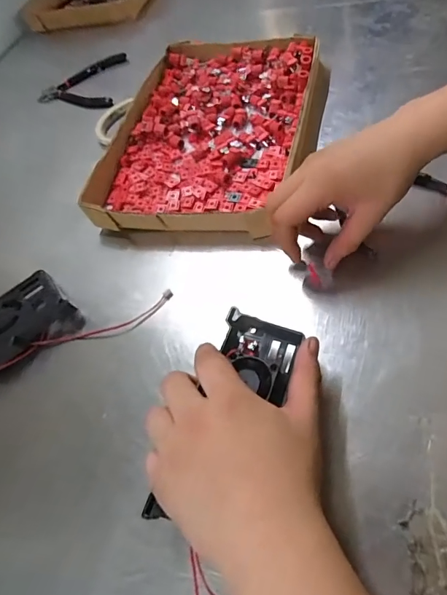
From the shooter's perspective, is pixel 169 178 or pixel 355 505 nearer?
pixel 355 505

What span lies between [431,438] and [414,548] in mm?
68

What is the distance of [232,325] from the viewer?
344 millimetres

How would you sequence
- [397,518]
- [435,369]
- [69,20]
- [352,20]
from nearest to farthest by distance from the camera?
[397,518], [435,369], [352,20], [69,20]

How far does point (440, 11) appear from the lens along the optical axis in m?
0.520

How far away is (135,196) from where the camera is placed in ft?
1.595

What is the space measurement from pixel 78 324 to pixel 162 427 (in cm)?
21.1

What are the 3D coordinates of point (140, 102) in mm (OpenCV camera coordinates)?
(-107, -260, 550)

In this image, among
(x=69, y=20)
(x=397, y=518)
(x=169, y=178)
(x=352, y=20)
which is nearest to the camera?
(x=397, y=518)

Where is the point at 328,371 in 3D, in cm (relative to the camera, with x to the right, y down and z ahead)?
(8.6, 5.8, 33.1)

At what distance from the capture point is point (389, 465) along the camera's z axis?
28.8cm

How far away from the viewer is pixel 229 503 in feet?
0.792

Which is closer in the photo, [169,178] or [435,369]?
[435,369]

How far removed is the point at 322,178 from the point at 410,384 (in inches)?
6.83

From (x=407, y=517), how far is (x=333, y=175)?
0.244 meters

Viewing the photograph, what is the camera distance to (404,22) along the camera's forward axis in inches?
20.96

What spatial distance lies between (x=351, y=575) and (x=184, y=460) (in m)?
0.109

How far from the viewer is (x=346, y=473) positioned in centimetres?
29.3

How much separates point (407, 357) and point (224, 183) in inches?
10.58

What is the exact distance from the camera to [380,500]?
27.9 cm

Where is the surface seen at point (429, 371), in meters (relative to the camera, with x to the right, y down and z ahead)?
(0.161, 0.057, 0.308)

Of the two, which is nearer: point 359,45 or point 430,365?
point 430,365

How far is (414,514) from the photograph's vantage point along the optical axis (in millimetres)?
270
